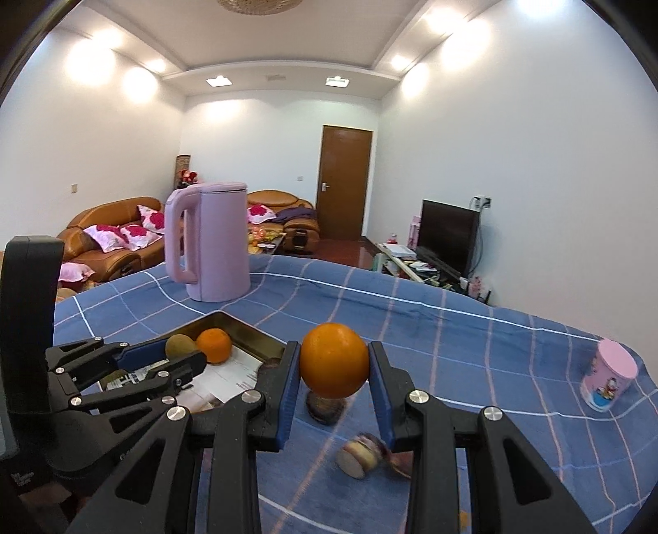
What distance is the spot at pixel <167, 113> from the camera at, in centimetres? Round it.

278 centimetres.

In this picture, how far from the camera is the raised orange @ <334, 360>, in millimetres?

104 millimetres.

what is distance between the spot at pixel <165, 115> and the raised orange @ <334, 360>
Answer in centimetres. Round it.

472 centimetres.

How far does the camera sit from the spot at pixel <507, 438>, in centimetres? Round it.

5 centimetres.

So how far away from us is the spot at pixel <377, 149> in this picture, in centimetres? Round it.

391 centimetres.

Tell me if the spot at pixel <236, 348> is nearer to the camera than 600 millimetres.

Yes.

